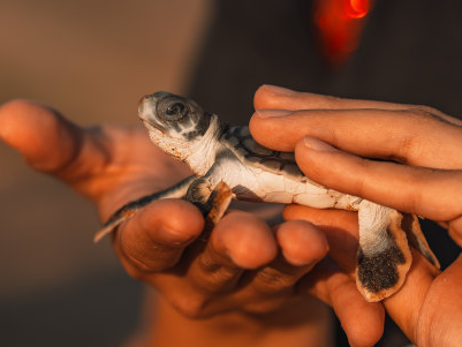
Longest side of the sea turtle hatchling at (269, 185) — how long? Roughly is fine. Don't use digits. Ninety-five millimetres.
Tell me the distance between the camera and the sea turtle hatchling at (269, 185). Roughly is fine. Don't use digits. Two hundred nine millimetres.
